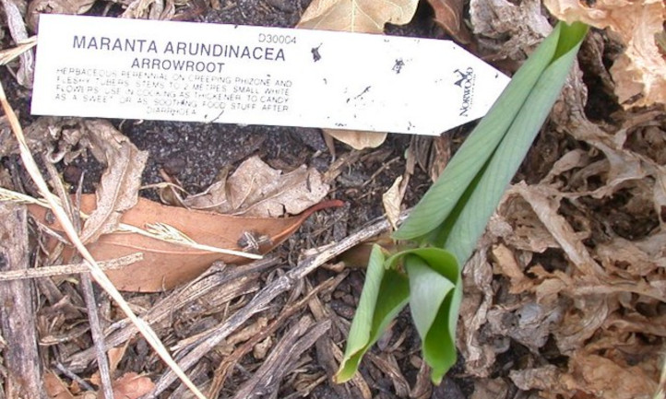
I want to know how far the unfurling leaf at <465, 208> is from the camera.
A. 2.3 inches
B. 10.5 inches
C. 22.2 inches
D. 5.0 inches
B
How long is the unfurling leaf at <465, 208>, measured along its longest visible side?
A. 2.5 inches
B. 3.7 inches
B
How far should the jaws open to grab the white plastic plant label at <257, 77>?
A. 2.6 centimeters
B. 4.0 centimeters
A
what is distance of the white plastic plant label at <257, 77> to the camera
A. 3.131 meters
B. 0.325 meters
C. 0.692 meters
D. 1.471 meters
B
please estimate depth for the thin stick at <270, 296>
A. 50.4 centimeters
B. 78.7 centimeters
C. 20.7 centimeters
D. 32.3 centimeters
D
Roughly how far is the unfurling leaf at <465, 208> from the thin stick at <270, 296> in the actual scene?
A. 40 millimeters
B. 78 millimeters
B
